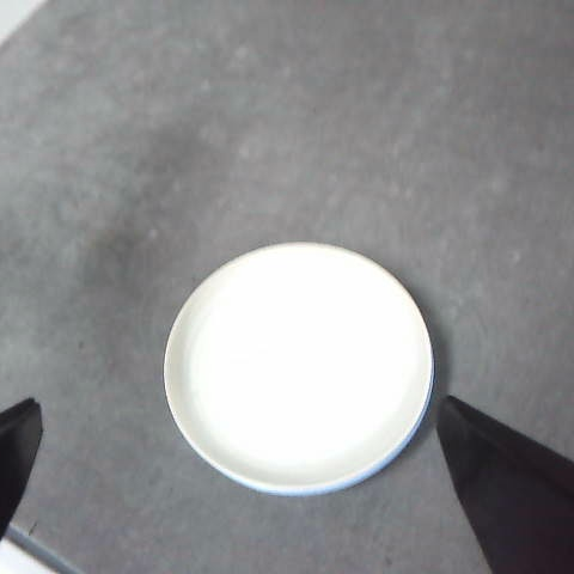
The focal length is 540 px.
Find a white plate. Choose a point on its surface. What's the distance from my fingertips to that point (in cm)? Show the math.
Where the fingertips would meet: at (243, 414), depth ≈ 12.3 cm
White plate: at (297, 371), depth ≈ 43.1 cm
Ahead = object depth - fingertip depth = 43.1 - 12.3 = 30.8 cm
Right of the fingertips ≈ 4.5 cm
Down from the fingertips ≈ 3.9 cm
Straight-line distance = sqrt(ahead^2 + right^2 + down^2) = sqrt(30.8^2 + 4.5^2 + 3.9^2) = 31.4 cm
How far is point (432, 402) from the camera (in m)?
0.40
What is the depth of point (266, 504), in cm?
39.0
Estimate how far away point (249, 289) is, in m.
0.47
